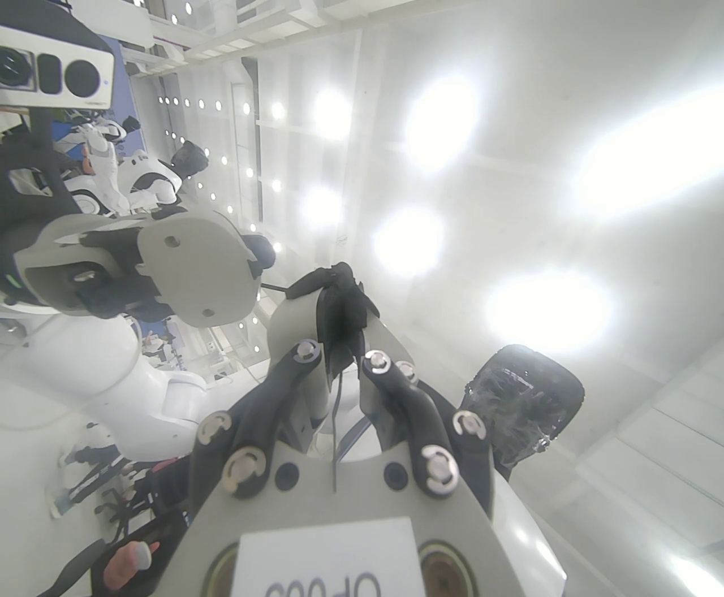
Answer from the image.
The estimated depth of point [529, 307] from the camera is 326 centimetres.
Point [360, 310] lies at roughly 12 centimetres from the camera.
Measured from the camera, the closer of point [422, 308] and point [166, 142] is point [422, 308].
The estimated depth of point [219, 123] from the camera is 597 centimetres.
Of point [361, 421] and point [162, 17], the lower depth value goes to point [361, 421].
